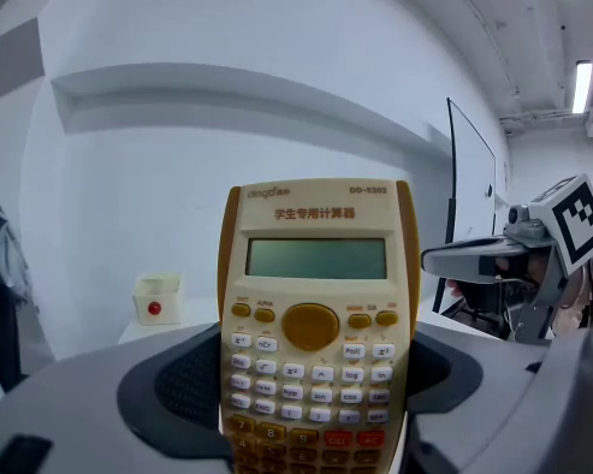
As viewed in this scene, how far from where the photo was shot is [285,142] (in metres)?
0.67

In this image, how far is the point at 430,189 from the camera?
43.34 inches

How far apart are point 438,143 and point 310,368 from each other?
1.33 m

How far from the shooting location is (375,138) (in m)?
0.84

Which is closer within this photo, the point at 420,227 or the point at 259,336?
the point at 259,336

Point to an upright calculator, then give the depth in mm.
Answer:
(315, 331), 70 mm

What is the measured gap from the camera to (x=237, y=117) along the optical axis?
1.902ft

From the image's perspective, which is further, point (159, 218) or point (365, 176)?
point (365, 176)

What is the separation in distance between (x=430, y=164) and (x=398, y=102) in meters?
0.64

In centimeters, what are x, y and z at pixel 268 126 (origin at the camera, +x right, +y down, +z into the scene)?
(-11.1, -42.5, 63.1)

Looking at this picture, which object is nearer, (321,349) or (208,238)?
(321,349)

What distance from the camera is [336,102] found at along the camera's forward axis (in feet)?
1.96

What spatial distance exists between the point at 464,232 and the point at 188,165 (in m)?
1.38

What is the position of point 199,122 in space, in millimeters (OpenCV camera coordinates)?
(-349, -401, 533)

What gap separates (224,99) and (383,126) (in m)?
0.72

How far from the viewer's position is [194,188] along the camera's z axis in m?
0.57

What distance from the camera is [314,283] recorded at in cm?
7.6

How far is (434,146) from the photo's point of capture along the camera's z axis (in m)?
0.85
